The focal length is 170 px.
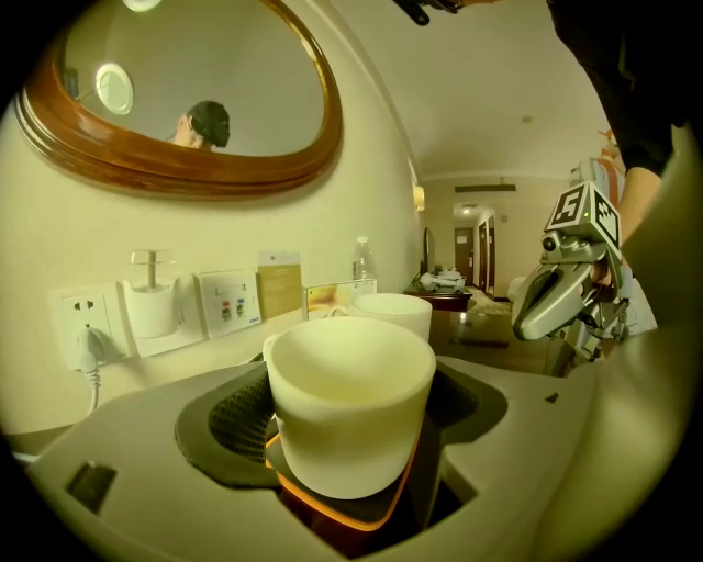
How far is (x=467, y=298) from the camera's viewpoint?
927 mm

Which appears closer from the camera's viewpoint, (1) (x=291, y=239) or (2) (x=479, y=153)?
(1) (x=291, y=239)

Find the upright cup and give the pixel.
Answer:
(349, 402)

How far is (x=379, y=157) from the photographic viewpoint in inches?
31.44

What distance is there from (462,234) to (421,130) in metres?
2.648

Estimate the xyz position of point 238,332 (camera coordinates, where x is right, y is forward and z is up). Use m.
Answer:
(-0.163, 0.220, -0.083)

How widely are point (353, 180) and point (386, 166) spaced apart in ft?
1.799

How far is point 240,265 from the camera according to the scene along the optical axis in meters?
0.227

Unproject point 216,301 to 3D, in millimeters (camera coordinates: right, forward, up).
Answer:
(-178, 193, -33)

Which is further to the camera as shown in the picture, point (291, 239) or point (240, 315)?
point (291, 239)

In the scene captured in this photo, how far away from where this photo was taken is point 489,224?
9.933 ft

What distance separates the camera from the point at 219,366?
185mm

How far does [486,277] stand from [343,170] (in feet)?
14.369

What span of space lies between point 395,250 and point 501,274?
351.0 cm

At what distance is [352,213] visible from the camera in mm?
528

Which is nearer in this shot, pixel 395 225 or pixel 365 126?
pixel 365 126

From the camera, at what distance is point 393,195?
103.0cm

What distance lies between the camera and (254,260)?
0.248m
